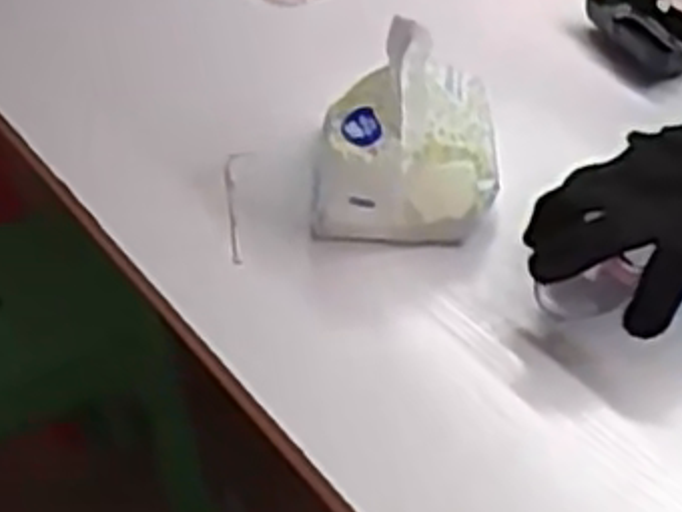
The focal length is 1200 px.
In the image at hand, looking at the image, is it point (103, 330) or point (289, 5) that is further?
point (103, 330)

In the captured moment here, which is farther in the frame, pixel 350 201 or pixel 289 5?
pixel 289 5

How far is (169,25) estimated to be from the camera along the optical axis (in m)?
1.061

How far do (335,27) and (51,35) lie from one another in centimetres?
36.7

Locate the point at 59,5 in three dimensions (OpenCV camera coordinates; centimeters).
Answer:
(-27.2, -24.1, 116.8)

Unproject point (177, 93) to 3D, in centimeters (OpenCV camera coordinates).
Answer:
(-14.8, -14.7, 109.7)

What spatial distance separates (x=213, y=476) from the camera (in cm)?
117.2

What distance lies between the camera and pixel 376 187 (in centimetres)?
67.3

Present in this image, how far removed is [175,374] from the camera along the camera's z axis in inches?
43.81

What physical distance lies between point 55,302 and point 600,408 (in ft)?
2.203

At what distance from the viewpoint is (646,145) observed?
67.1 centimetres

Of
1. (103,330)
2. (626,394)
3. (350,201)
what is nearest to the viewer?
(626,394)

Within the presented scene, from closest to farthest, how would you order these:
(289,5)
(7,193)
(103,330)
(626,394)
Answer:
(626,394), (289,5), (103,330), (7,193)

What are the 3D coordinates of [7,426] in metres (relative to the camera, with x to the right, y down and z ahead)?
(-0.321, 0.164, 1.144)

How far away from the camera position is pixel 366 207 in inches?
26.52

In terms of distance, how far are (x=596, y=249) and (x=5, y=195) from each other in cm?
97.2

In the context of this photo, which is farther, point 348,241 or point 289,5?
point 289,5

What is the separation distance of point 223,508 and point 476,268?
603 mm

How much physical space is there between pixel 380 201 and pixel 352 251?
0.033m

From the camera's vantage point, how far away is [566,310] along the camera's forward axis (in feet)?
2.071

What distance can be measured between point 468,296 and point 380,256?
0.184 ft

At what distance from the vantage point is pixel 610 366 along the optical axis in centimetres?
61.7

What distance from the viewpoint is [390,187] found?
0.675 meters
